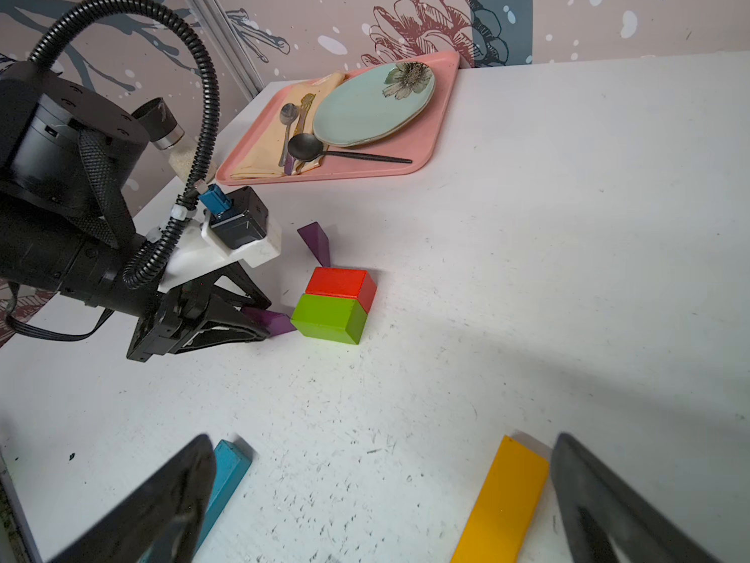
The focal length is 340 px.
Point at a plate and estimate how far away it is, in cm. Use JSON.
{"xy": [377, 101], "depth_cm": 53.5}
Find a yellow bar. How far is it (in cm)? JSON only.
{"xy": [494, 534], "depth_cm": 19.2}
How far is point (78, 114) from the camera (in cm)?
18.7
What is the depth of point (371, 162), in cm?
45.7
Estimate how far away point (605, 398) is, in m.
0.225
